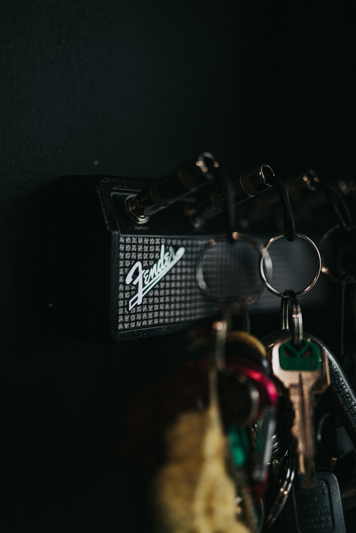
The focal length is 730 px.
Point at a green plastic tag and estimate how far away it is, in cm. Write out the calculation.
Position in the image: (299, 356)
Edges: (279, 355), (320, 357)
Span in the image = sqrt((320 - 279)^2 + (357 - 355)^2) = 41 px
Actual span: about 1.6 cm
Distance from the camera = focal length * actual span / span in the image = 730 * 1.6 / 41 = 28.5 cm
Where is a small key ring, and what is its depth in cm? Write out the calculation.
Position in the image: (233, 299)
Edges: (214, 303), (253, 239)
Span in the image = sqrt((253 - 214)^2 + (303 - 239)^2) = 75 px
Actual span: about 2.9 cm
Distance from the camera = focal length * actual span / span in the image = 730 * 2.9 / 75 = 28.2 cm
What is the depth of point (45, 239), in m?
0.332
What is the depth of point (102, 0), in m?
0.354
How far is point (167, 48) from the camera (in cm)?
38.9
